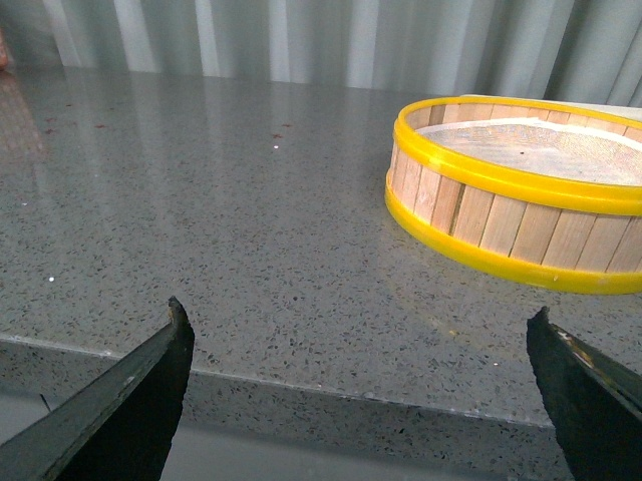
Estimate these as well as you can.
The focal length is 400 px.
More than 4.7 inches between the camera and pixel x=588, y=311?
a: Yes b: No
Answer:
a: Yes
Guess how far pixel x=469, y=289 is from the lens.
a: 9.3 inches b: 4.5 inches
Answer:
a: 9.3 inches
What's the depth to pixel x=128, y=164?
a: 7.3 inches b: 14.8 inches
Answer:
b: 14.8 inches
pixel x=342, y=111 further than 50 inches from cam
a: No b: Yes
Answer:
a: No
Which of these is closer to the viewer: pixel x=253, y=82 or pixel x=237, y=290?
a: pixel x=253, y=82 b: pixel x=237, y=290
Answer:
b: pixel x=237, y=290
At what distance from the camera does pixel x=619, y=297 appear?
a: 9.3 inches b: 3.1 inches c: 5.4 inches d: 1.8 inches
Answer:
a: 9.3 inches
